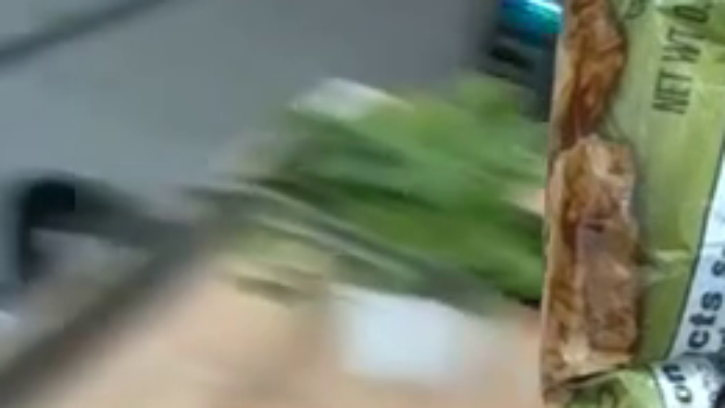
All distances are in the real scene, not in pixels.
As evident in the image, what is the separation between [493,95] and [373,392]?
0.547 feet

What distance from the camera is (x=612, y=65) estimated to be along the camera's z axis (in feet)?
0.289

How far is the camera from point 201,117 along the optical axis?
7.909 feet

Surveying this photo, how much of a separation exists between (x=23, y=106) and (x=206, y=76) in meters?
0.462

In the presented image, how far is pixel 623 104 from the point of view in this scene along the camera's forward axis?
0.087m

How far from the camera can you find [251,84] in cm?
260.7

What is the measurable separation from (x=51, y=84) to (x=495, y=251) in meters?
2.209

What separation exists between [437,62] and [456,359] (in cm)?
248.7

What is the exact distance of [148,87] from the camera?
2.511 meters

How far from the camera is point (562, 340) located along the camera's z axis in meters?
0.088

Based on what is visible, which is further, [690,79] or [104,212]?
[104,212]

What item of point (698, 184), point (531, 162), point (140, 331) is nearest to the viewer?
point (698, 184)

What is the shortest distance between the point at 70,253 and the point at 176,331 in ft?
0.234

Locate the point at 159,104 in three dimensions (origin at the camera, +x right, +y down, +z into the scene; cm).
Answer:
(-48.1, -23.8, 245.0)

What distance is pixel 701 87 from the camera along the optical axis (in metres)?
0.083

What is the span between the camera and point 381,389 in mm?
481

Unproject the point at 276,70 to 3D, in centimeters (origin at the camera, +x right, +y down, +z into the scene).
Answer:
(-22.1, -36.4, 269.5)

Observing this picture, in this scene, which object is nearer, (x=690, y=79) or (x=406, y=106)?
(x=690, y=79)

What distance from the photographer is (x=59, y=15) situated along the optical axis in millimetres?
2798

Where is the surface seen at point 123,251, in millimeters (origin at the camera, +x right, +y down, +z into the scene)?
(-124, 27, 524)

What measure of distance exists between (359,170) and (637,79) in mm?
337

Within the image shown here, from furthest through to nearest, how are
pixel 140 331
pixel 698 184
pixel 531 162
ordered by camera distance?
pixel 140 331
pixel 531 162
pixel 698 184

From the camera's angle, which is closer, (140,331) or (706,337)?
(706,337)
